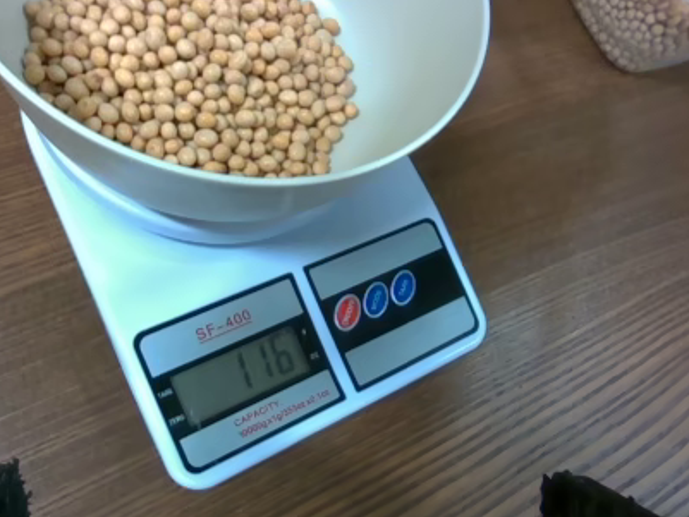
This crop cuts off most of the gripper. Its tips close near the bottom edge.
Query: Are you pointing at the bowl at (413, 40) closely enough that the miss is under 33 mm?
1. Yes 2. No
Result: 2
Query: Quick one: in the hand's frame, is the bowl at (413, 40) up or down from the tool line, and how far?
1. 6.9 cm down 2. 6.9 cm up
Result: 2
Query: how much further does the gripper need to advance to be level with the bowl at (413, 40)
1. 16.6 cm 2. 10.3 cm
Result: 1
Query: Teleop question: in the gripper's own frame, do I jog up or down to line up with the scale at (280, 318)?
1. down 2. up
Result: 1
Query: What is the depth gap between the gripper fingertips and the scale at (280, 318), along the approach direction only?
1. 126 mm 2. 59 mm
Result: 1
